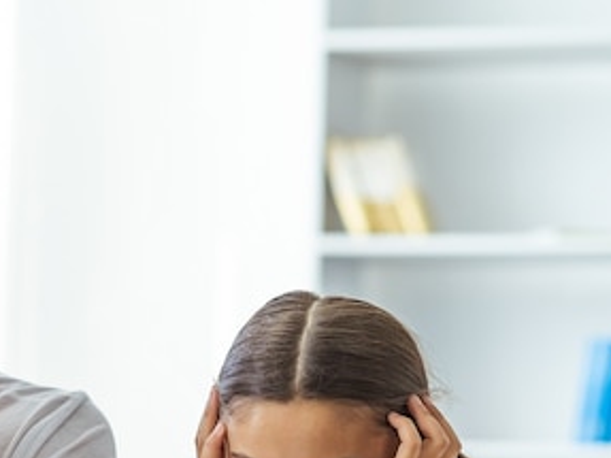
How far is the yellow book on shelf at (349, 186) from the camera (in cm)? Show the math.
Endpoints: (333, 138), (357, 235)
Physical span ≈ 12.6 cm
Apparent span = sqrt((357 - 333)^2 + (235 - 138)^2) = 100 px
Focal length ≈ 3350 px
Depth = focal length * physical span / apparent span = 3350 * 12.6 / 100 = 422.1 cm
